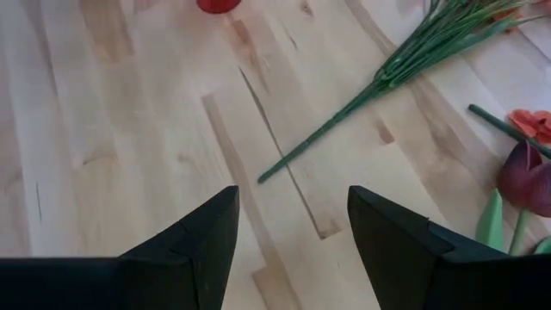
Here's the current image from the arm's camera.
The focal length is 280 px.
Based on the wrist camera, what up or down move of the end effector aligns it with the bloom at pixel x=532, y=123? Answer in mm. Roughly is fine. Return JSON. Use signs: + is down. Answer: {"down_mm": -3}
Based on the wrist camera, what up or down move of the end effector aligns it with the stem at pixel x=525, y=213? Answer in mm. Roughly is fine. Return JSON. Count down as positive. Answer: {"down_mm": 47}
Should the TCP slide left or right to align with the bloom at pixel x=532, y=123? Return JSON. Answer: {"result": "right"}
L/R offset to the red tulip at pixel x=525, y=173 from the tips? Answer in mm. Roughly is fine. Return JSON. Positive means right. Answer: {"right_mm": 154}
